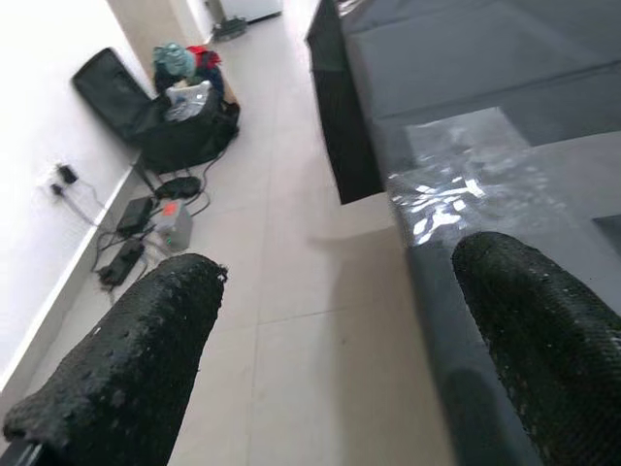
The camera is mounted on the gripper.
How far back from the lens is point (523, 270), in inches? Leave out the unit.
3.0
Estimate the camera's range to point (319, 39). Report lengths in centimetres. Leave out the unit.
77.3
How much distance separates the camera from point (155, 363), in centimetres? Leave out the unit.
6.6
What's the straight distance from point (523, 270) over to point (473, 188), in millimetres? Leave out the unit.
128
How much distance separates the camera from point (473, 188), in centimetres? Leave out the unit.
19.4
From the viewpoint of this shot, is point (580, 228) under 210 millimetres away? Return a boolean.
true
